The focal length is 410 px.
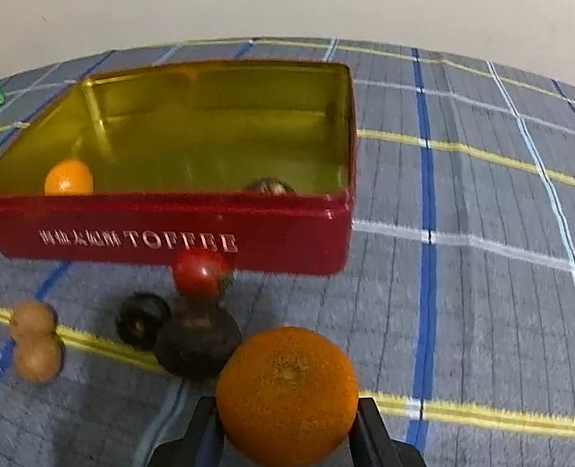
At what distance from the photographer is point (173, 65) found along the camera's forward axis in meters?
0.319

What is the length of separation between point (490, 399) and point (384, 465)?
11.0 cm

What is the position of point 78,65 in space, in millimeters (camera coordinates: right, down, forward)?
(-303, -262, 513)

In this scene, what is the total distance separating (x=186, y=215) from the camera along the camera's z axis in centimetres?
19.2

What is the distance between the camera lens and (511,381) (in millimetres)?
164

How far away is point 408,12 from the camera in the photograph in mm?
566

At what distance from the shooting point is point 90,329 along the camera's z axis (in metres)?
0.189

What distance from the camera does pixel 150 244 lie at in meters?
0.208

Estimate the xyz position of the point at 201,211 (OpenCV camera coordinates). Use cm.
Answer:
(-4.0, -1.1, 18.8)

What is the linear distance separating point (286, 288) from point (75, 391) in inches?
4.63

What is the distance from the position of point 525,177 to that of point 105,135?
36.1cm

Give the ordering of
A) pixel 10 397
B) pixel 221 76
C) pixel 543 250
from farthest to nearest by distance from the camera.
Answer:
pixel 221 76
pixel 543 250
pixel 10 397

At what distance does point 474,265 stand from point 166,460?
0.644 feet

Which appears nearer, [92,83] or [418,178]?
[418,178]

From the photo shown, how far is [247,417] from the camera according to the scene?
0.315ft

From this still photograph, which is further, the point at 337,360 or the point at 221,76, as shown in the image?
the point at 221,76

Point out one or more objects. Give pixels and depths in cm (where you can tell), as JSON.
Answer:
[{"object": "tin", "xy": [169, 237], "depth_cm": 20.3}, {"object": "dark fruit", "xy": [270, 185]}]

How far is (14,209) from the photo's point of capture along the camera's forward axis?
20.0cm
